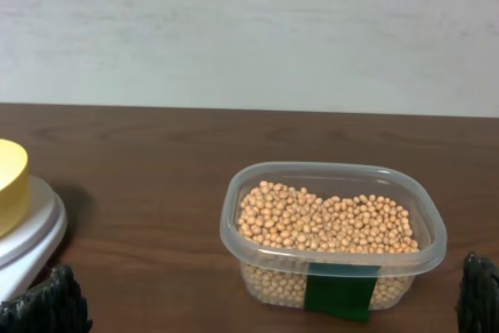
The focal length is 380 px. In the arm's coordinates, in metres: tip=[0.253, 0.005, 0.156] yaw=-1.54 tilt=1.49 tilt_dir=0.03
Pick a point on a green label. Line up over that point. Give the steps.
Green label: at (337, 295)
Spot straight below the gripper: below the image
Offset right in the image ≈ 0.054 m
Offset up in the image ≈ 0.127 m
Image right, in the arm's axes = (cos(yaw), sin(yaw)) = (cos(-1.54), sin(-1.54)) = (0.031, -1.000)
Image up, in the arm's axes = (-sin(yaw), cos(yaw)) = (1.000, 0.031)
Move = offset right × image right + offset up × image up = 0.054 × (0.031, -1.000) + 0.127 × (1.000, 0.031) = (0.129, -0.050) m
Goal = tip + move = (0.253, 0.005) + (0.129, -0.050) = (0.382, -0.045) m
Distance to move = √(0.129² + (-0.050)²) = 0.138 m
Lined up to begin with (within 0.02 m)? 0.138 ≥ 0.02, so no
